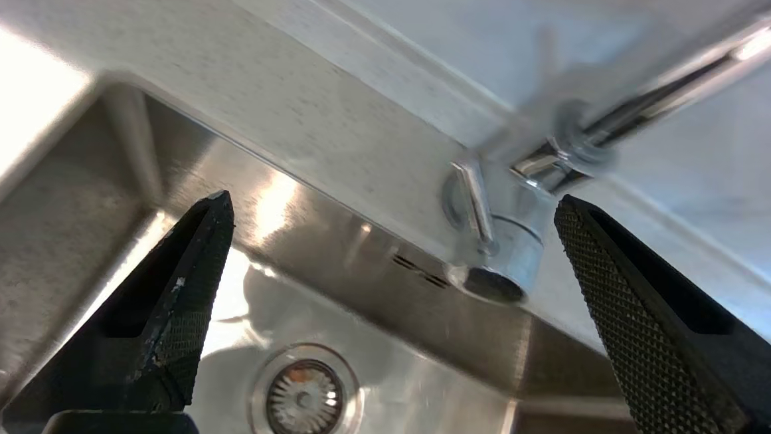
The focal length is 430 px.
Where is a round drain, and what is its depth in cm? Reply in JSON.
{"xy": [305, 403], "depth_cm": 45.6}
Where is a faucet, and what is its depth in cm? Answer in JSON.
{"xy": [501, 194], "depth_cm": 23.9}
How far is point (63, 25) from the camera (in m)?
0.266
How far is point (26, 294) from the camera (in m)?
0.320
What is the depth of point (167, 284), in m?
0.085
